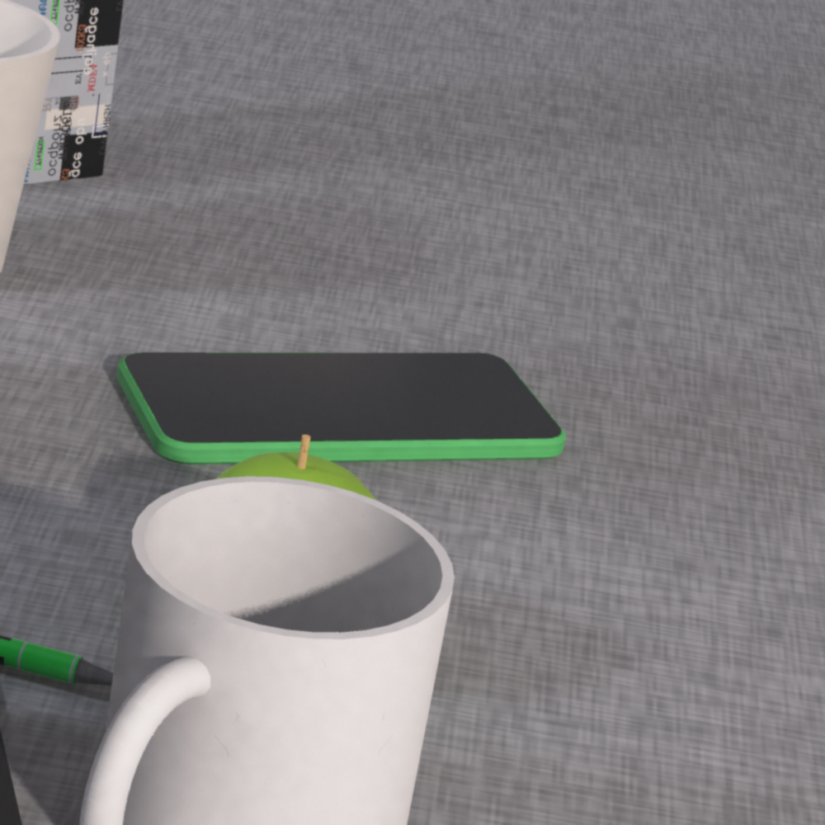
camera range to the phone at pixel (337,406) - 937 mm
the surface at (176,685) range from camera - 620 mm
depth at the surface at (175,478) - 886 mm
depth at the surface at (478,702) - 790 mm
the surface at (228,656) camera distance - 628 mm
